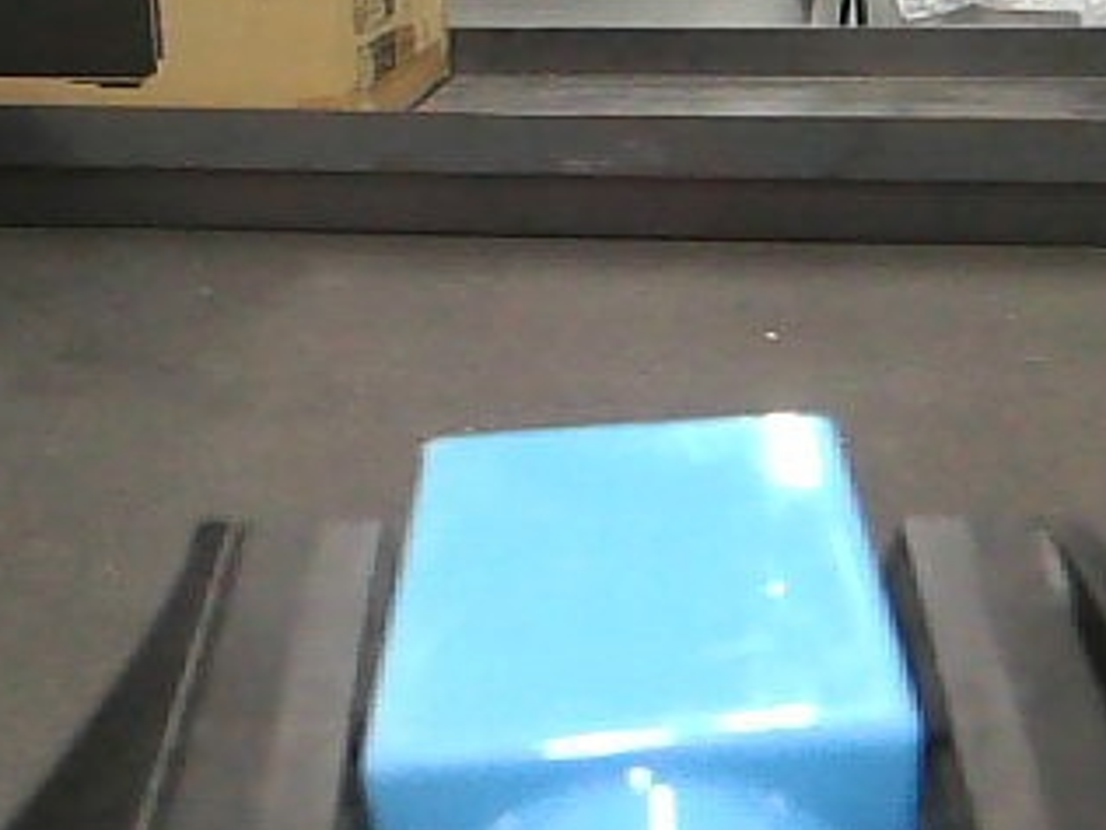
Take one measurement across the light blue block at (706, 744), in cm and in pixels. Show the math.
Physical size ≈ 2.8 cm
Edges: (365, 744), (922, 744)
Size in pixels = 922 - 365 = 557 px
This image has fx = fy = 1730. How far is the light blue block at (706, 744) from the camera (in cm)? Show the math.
Distance from the camera = focal length × physical size / size in pixels = 1730 × 2.8 / 557 = 8.7 cm
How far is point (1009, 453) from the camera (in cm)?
74.9
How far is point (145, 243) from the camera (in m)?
0.987
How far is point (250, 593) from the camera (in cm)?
10.0
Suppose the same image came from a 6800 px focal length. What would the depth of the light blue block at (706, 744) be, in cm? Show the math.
Distance from the camera = focal length × physical size / size in pixels = 6800 × 2.8 / 557 = 34.2 cm
